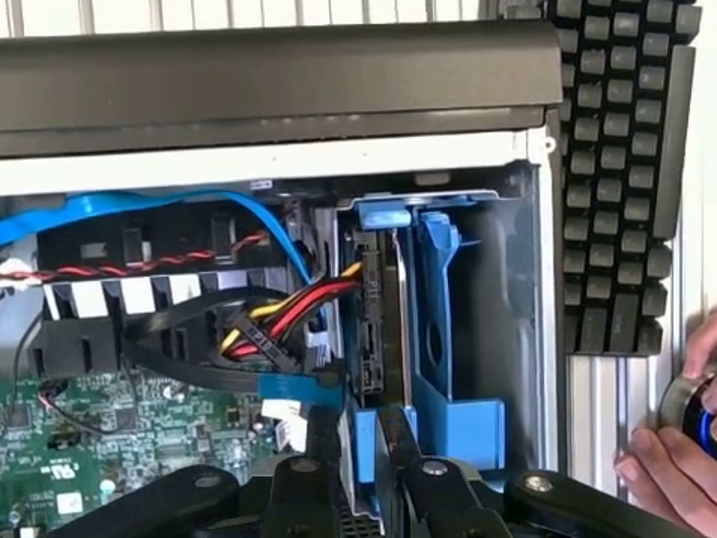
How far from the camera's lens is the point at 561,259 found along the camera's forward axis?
20.8 centimetres

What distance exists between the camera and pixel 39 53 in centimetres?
16.8

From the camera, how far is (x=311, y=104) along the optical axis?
0.596 ft

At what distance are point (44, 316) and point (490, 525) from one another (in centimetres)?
22.3

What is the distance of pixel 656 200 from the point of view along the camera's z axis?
1.197 feet

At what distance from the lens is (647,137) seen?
14.16 inches

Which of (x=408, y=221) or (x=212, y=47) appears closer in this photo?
(x=212, y=47)

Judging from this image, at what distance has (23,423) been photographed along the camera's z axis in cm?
32.2

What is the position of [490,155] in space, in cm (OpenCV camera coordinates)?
(4.3, -3.7, 19.6)

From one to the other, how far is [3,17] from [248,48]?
0.760 ft

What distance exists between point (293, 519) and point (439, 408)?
0.146m

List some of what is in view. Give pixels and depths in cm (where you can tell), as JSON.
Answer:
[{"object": "blue data cable", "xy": [90, 208]}, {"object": "keyboard", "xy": [614, 117], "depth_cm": 35.4}, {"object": "open computer case", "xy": [194, 78], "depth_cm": 17.4}, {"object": "disk", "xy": [391, 325], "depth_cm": 21.5}]

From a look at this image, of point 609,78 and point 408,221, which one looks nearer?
point 408,221

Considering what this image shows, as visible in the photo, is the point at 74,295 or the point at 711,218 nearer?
the point at 74,295

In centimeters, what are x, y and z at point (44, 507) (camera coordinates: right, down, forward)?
(-18.2, 13.9, 33.0)

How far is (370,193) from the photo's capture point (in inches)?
8.35

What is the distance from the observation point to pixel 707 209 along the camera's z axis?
1.337 ft

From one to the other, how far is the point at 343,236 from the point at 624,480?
1.014 ft
